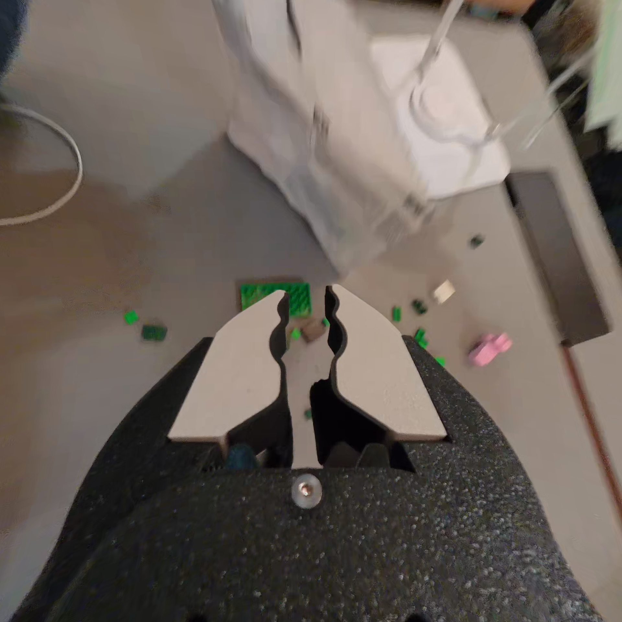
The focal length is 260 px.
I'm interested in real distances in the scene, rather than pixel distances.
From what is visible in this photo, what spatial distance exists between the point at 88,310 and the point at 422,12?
580 millimetres

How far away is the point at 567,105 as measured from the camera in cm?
160.2

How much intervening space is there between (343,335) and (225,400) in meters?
0.045

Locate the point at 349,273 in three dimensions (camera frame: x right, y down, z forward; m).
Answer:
(0.040, -0.039, 0.272)

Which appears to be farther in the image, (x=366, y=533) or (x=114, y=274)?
(x=114, y=274)

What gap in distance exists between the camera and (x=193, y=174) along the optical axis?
24.7 cm

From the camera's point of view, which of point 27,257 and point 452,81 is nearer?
point 27,257

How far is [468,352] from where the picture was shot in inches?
11.68

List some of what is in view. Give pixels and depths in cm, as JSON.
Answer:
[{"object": "green plate", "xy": [296, 296], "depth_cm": 24.9}]

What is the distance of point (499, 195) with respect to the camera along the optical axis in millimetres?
357

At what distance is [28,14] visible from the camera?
9.10 inches

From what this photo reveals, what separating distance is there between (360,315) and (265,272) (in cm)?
16.2

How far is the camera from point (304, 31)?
12.2 centimetres

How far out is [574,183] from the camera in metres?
0.407

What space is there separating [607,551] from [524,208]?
42.6cm

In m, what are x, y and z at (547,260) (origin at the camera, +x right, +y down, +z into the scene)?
(0.326, -0.070, 0.359)

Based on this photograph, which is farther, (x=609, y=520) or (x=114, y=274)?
(x=609, y=520)

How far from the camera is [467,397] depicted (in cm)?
7.2
